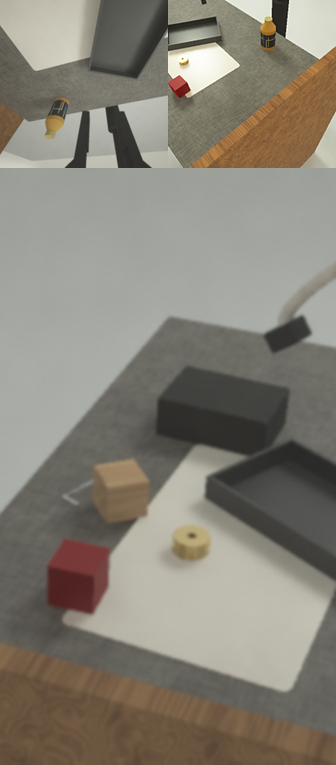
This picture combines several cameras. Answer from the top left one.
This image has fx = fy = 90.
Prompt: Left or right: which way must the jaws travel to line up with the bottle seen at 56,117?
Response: left

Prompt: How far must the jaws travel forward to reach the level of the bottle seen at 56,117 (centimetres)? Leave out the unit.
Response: 10.9

